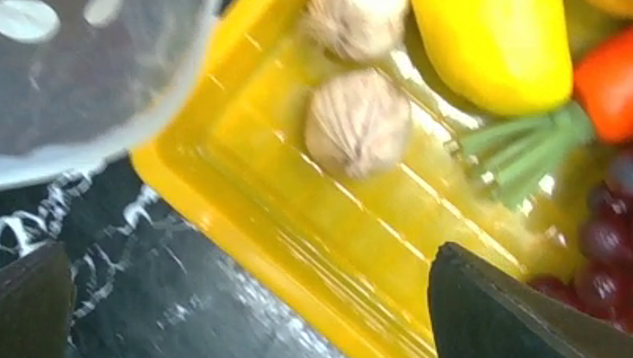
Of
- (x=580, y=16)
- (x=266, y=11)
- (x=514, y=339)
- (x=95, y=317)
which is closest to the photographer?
(x=514, y=339)

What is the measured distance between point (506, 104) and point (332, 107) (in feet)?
0.24

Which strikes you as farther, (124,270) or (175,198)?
(124,270)

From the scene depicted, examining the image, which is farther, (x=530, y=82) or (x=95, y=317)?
(x=95, y=317)

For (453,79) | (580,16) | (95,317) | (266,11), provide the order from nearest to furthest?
(266,11)
(453,79)
(580,16)
(95,317)

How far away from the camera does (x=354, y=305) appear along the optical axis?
0.33 meters

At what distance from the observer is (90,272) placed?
0.35m

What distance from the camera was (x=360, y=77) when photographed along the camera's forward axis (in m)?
0.30

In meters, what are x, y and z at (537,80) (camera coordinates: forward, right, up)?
(0.289, 0.090, 0.041)

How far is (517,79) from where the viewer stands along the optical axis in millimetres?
288

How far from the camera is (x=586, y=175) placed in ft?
1.08

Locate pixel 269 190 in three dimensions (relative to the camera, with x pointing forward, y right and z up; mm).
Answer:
(339, -24, -6)

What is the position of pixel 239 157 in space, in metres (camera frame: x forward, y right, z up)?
(0.339, -0.039, 0.011)

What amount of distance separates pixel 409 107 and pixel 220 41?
91mm

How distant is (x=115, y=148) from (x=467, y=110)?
0.18 metres

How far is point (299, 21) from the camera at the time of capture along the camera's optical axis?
330 mm

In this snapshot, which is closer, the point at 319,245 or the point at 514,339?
the point at 514,339

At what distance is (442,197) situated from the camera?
1.103 feet

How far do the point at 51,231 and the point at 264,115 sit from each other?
5.06 inches

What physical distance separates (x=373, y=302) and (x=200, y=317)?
0.09 metres

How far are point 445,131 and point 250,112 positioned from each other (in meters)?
0.10

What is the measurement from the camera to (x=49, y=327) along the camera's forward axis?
0.13 meters

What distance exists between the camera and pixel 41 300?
126mm
